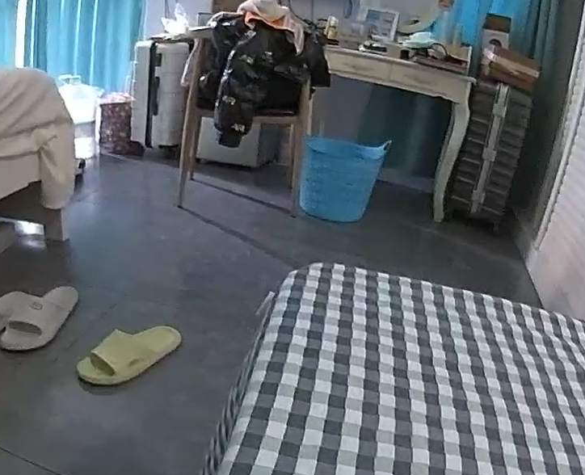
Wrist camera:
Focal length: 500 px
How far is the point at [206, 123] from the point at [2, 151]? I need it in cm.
143.7 cm
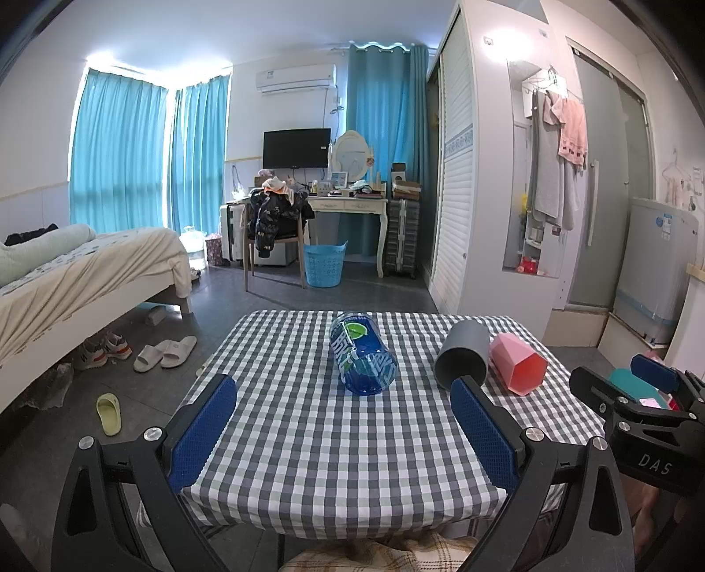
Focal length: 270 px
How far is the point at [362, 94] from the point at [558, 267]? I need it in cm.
248.9 cm
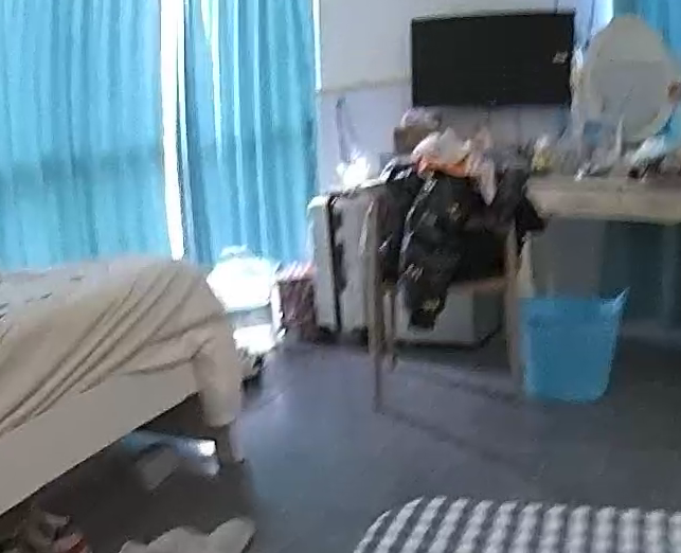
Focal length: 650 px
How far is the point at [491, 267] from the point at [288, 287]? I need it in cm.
133.4 cm
